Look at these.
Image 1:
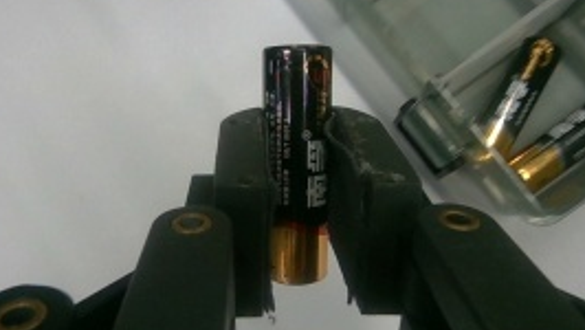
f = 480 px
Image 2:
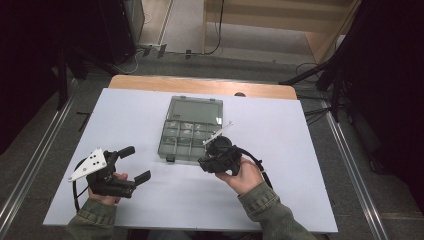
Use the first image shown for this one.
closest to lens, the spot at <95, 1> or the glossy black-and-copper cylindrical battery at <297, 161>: the glossy black-and-copper cylindrical battery at <297, 161>
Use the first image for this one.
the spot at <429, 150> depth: 15.9 cm
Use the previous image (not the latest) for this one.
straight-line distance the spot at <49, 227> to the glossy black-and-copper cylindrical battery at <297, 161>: 15.1 cm
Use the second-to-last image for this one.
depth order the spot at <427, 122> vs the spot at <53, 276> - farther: the spot at <53, 276>
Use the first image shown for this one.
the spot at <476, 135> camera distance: 13.8 cm
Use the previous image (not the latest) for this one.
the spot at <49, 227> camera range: 19.4 cm
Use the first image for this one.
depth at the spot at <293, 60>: 8.3 cm
